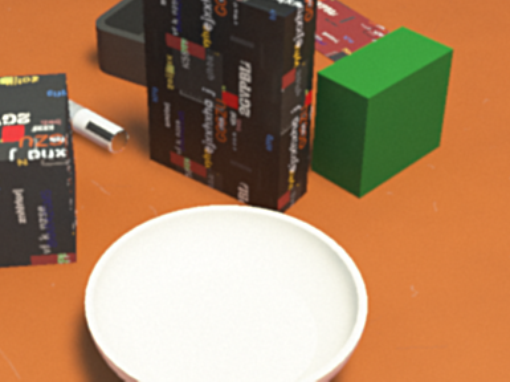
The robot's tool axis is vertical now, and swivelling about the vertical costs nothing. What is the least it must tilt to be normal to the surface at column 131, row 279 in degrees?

44

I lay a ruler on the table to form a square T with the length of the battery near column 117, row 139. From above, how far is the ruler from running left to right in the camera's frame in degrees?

50

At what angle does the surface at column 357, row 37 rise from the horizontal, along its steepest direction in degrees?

0

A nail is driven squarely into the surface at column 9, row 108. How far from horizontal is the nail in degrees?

90

